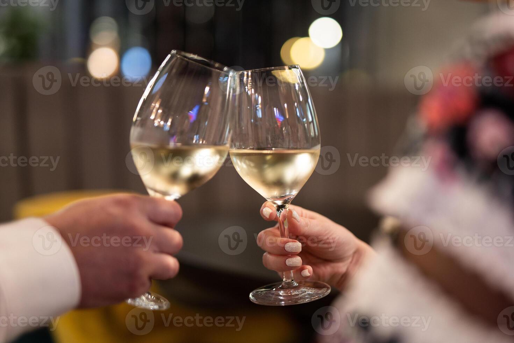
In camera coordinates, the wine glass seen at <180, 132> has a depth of 59.5 cm.
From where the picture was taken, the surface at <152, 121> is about 59.6 cm away.
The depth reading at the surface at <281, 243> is 57.8 cm.
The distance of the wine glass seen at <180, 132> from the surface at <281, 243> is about 12.8 cm.
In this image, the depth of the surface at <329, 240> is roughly 63.3 cm.
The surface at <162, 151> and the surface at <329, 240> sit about 17.2 cm from each other.
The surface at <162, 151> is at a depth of 59.2 cm.
